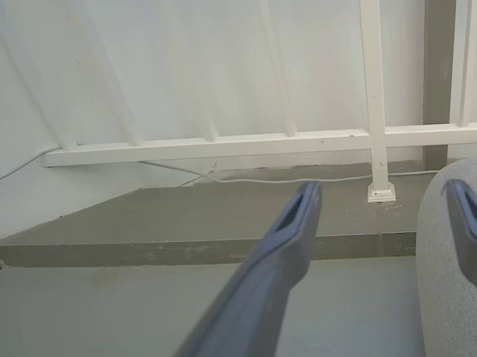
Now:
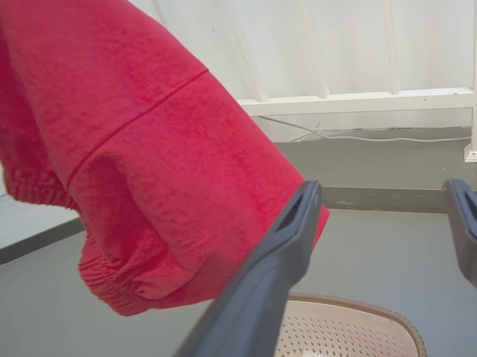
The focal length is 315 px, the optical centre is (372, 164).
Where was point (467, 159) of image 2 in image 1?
[369, 199]
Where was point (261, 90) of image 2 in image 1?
[136, 132]
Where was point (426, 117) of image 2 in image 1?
[331, 155]
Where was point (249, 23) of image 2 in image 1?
[125, 55]
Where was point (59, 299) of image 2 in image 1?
out of view
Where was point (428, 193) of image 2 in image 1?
[329, 240]
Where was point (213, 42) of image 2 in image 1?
[78, 77]
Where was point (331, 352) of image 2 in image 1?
out of view
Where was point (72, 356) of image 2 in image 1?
out of view
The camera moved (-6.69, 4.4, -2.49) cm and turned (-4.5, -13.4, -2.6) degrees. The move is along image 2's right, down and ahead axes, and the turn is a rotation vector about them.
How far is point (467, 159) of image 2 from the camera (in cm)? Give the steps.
In image 1: (369, 199)
Lens distortion: small
With the camera's turn undone = (369, 199) rotated by (4.5, 13.4, 2.6) degrees = (443, 176)
Parallax in x = 443 − 467 = -24 px
Pixels from centre = 443 − 372 = 71 px
Depth = (focal length × move right − pixels from centre × move ahead) ÷ parallax = (315 × (-6.69) − 71 × (-2.49)) ÷ (-24) = (-2107.35 − (-176.79)) ÷ (-24) = -1930.56 ÷ (-24) = 80.4 cm
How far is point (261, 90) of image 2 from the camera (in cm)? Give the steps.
In image 1: (136, 132)
Lens distortion: too large to triangulate
Estimated depth ≈ 86.1 cm
